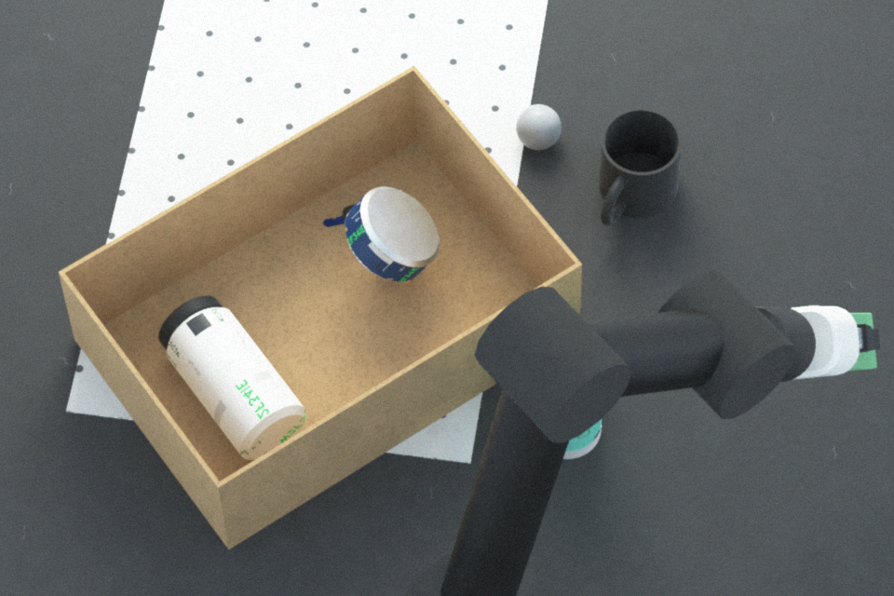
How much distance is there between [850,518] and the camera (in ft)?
9.151

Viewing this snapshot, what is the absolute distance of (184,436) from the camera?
2704 mm

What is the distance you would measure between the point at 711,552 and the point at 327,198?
0.502 m

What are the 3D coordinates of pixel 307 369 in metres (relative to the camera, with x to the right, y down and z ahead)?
(-0.126, 0.064, 2.869)

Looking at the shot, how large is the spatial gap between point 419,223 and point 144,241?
0.247 meters

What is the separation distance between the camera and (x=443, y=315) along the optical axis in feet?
9.499

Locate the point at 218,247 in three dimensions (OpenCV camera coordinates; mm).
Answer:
(-210, -47, 2917)

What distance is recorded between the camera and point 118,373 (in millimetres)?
2795

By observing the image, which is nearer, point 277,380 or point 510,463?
point 510,463

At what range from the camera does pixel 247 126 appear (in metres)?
3.007

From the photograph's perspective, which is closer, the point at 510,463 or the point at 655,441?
the point at 510,463

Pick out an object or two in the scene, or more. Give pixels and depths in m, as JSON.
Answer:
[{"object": "can", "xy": [391, 235], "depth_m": 2.831}]

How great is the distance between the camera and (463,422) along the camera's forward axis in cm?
284.3

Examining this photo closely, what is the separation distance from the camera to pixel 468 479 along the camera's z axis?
110.81 inches

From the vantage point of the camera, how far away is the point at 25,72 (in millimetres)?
3043

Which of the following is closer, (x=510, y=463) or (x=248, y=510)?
(x=510, y=463)

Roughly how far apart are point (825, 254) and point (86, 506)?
715 millimetres

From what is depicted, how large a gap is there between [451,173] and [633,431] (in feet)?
1.016
